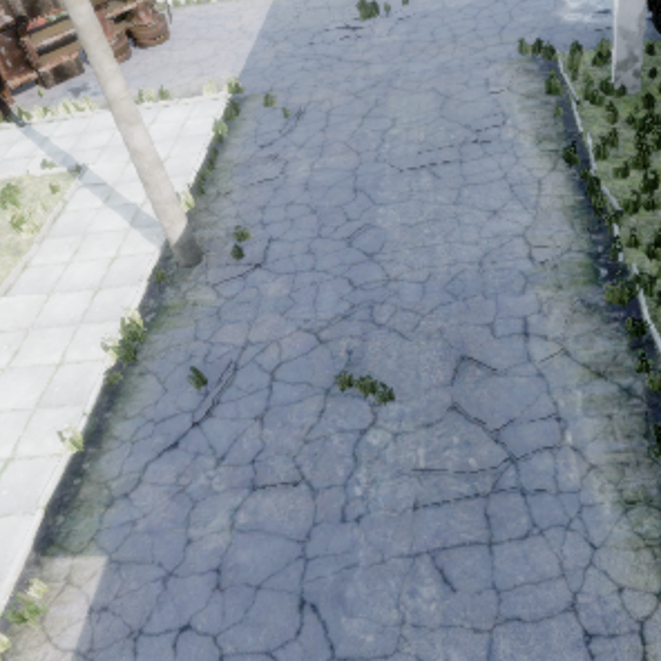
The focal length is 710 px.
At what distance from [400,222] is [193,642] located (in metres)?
8.35

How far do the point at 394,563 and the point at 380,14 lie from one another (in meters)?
18.8

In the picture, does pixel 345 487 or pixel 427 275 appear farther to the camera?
pixel 427 275

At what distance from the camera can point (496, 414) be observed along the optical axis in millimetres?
10133

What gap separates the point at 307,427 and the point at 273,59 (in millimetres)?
14447

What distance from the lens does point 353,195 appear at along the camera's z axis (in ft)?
49.7

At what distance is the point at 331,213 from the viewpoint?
48.3ft

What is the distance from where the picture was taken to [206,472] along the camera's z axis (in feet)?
35.1

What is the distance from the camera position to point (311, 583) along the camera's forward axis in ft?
29.8

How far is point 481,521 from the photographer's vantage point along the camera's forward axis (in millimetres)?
9092

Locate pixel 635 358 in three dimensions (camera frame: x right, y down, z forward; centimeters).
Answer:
(459, 40, 1032)

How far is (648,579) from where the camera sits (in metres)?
8.07

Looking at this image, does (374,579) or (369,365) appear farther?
(369,365)

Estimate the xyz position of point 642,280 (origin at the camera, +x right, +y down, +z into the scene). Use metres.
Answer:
(5.07, -0.83, 11.08)

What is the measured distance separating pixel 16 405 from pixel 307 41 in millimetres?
14611

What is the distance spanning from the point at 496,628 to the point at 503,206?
8200 mm

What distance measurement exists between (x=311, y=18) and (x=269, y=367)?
15.7m

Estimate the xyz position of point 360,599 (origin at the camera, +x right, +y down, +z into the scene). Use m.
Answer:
(0.41, 3.18, 8.77)

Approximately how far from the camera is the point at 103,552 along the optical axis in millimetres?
10149

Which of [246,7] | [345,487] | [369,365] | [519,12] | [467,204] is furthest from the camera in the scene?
[246,7]

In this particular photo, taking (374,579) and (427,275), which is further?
(427,275)

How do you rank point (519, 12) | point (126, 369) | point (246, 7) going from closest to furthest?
point (126, 369) < point (519, 12) < point (246, 7)

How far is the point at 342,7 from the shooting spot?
23497 mm
